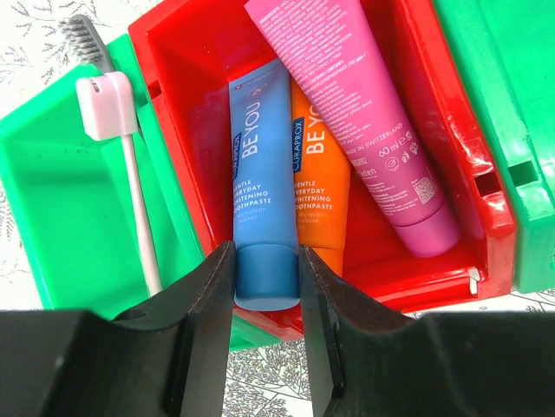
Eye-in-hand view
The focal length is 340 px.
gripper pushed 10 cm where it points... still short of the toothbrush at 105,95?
no
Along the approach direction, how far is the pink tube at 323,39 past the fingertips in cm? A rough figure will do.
Approx. 7 cm.
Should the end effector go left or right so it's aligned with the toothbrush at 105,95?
left
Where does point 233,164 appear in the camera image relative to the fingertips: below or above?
Point 233,164 appears above the fingertips in the camera image.
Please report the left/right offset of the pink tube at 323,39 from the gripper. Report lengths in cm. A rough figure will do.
About 2 cm to the right.
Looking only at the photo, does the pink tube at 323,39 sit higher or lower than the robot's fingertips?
The pink tube at 323,39 is higher in the photo.
